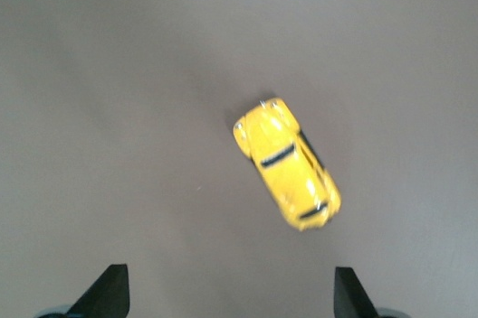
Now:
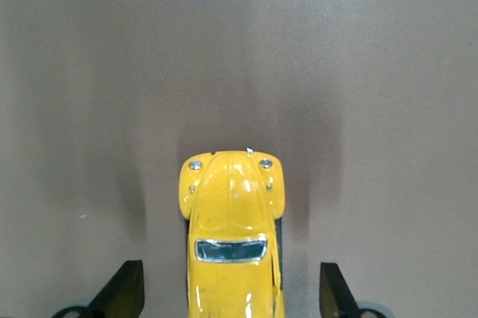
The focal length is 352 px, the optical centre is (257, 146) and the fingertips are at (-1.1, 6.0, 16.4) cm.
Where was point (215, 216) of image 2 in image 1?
[262, 145]
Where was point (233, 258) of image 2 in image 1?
[281, 159]
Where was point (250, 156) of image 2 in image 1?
[264, 105]
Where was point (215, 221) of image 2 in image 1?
[263, 147]
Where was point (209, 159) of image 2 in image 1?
[244, 119]
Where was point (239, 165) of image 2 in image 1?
[260, 113]
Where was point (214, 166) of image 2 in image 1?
[248, 121]
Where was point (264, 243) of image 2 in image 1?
[294, 143]
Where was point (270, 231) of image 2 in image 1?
[294, 137]
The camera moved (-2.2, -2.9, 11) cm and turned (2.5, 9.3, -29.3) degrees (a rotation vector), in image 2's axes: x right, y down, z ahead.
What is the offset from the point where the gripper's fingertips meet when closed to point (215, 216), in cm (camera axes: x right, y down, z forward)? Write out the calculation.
In image 1: (262, 145)
Lens distortion: small
With the camera's turn undone = (262, 145) rotated by (-2.5, -9.3, 29.3) degrees = (203, 148)
Shift in y = 148 - 216 = -68 px
Pixels from centre = 148 - 146 = 2 px
Depth = (focal length * move down - pixels from centre * move ahead) / shift = (352 * (-2.9) - 2 * 11) / (-68) = (-1020.8 - 22) / (-68) = -1042.8 / (-68) = 15.3 cm
Right of the camera = (x - centre x) * depth / focal length = (215 - 257) * 15.3 / 352 = -1.8 cm
Down from the camera = (y - centre y) * depth / focal length = (216 - 146) * 15.3 / 352 = 3.0 cm
Offset = (right, down, depth) - fingertips = (-1.8, 3.0, 15.3) - (-1.1, 6.0, 16.4) = (-0.7, -3.0, -1.1) cm
Would the fingertips close on that exact spot? no
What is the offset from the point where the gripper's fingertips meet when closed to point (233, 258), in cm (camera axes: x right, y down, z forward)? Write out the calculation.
In image 1: (281, 159)
Lens distortion: small
With the camera's turn undone = (281, 159) rotated by (-2.5, -9.3, 29.3) degrees = (213, 170)
Shift in y = 170 - 258 = -88 px
Pixels from centre = 170 - 146 = 24 px
Depth = (focal length * move down - pixels from centre * move ahead) / shift = (352 * (-2.9) - 24 * 11) / (-88) = (-1020.8 - 264) / (-88) = -1284.8 / (-88) = 14.6 cm
Right of the camera = (x - centre x) * depth / focal length = (233 - 257) * 14.6 / 352 = -1.0 cm
Down from the camera = (y - centre y) * depth / focal length = (258 - 146) * 14.6 / 352 = 4.6 cm
Offset = (right, down, depth) - fingertips = (-1.0, 4.6, 14.6) - (-1.1, 6.0, 16.4) = (0.1, -1.4, -1.8) cm
Would the fingertips close on that exact spot? maybe
